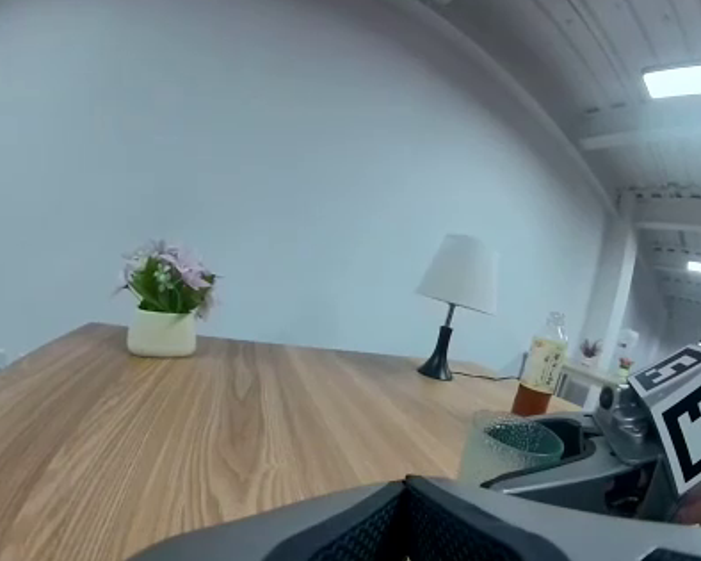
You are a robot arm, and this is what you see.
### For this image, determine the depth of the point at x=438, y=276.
596 mm

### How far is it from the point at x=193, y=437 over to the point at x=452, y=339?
1569 mm

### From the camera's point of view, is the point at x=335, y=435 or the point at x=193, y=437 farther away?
the point at x=335, y=435

